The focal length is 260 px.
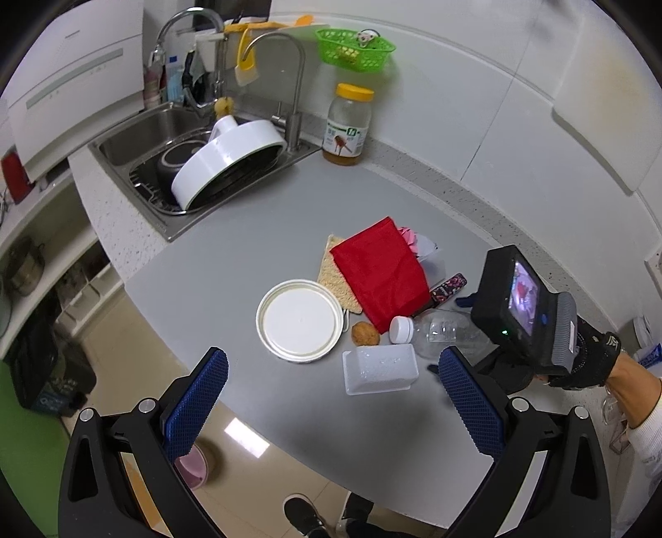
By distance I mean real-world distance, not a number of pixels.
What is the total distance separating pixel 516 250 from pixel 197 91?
917 mm

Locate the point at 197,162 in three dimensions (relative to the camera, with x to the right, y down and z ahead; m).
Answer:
(-0.201, -0.172, 0.306)

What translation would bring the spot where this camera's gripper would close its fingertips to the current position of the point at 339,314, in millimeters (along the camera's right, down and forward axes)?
(6, 4, 156)

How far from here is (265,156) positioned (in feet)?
1.530

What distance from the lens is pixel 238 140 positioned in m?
0.315

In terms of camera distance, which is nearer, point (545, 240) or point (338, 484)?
point (338, 484)

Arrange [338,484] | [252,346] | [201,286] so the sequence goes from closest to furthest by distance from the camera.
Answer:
[338,484]
[252,346]
[201,286]

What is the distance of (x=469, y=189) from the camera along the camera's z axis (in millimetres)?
458

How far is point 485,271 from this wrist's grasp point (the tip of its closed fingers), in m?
0.152

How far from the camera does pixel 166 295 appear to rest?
0.908ft

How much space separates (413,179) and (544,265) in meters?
0.365

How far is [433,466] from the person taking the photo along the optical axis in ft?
0.725

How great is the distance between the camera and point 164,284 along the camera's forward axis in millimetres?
284

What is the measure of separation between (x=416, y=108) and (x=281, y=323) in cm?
47.4

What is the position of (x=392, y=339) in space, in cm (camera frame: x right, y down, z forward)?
(6.7, 6.9, 28.4)

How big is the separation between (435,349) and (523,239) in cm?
36.2

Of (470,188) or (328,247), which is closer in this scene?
(328,247)

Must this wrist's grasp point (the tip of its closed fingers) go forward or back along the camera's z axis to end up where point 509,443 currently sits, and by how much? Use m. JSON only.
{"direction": "back", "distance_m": 0.081}

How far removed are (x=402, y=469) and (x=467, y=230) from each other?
0.452 meters

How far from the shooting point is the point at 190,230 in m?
0.342

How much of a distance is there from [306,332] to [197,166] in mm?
283

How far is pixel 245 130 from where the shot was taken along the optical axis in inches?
12.57

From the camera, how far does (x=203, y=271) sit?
30.8cm

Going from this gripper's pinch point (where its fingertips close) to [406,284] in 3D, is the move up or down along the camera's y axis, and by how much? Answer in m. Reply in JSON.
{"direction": "up", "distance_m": 0.029}

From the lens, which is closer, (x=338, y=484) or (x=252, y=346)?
(x=338, y=484)

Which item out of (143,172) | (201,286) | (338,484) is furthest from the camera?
(143,172)

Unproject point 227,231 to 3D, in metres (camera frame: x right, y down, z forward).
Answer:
(-0.159, -0.072, 0.353)
